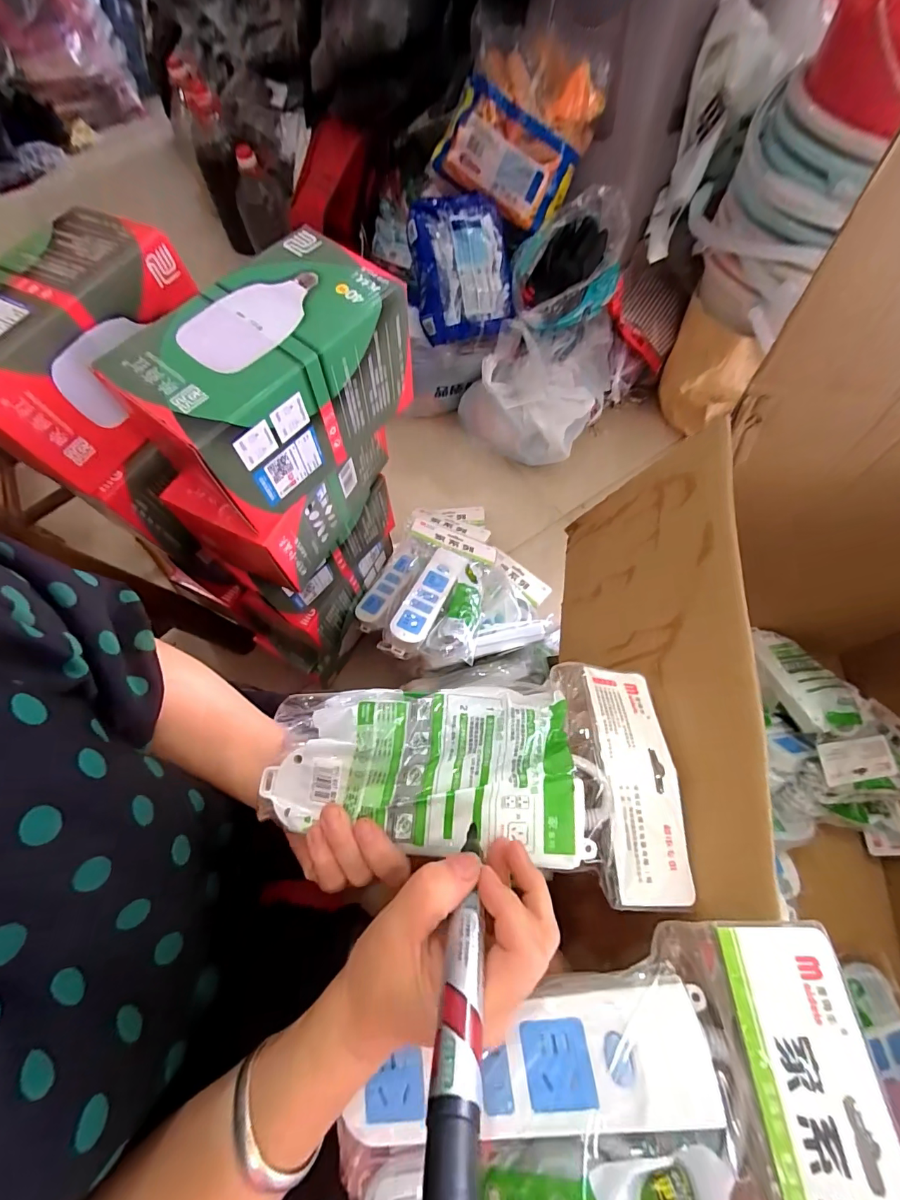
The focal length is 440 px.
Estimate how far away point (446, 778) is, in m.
0.273
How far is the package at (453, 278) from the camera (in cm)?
84.3
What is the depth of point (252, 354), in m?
0.331
